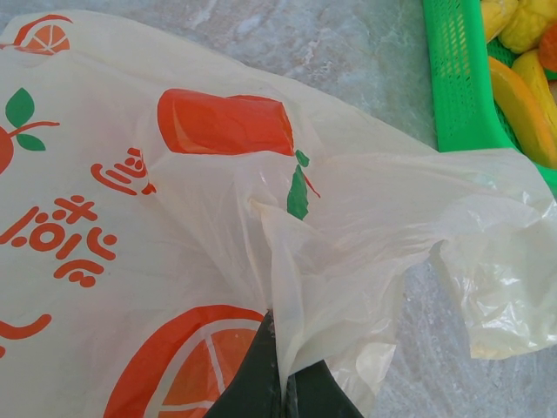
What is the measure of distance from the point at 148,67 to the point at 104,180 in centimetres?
9.5

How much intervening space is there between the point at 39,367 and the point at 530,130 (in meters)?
0.500

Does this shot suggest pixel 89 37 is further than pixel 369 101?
No

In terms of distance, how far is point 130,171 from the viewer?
24.1 centimetres

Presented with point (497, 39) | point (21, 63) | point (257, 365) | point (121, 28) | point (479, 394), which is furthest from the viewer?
point (497, 39)

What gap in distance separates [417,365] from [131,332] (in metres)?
0.243

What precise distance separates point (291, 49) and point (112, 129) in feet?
0.673

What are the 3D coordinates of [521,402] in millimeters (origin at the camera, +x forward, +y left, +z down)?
(322, -233, 183)

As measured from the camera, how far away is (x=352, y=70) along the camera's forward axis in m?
0.373

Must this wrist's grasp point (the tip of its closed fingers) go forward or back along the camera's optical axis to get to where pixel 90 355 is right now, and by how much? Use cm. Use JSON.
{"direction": "forward", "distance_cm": 11.2}

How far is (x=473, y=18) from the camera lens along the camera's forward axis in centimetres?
30.4

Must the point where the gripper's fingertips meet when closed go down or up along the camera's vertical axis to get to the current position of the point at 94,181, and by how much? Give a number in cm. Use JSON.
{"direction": "up", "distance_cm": 5.4}

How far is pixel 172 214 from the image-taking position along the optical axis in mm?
232

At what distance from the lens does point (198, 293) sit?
218 mm

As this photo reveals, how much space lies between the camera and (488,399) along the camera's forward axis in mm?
313

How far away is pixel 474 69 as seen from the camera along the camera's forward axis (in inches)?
11.76

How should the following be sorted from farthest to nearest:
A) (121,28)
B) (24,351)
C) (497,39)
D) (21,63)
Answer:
(497,39) → (121,28) → (21,63) → (24,351)

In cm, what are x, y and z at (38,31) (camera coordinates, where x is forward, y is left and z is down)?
(26.0, 18.4, -13.8)

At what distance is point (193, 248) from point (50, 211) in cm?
10.1

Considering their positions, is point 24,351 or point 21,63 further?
point 21,63

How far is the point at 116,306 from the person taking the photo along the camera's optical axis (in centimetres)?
22.0

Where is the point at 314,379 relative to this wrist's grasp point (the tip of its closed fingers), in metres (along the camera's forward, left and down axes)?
(-0.035, -0.005, -0.003)

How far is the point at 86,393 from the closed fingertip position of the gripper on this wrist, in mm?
173

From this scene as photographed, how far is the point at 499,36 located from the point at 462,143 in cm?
22.7

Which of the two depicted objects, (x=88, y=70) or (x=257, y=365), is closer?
(x=257, y=365)

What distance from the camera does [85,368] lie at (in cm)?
20.5

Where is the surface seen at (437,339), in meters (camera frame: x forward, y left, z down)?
(0.315, -0.149, 0.119)
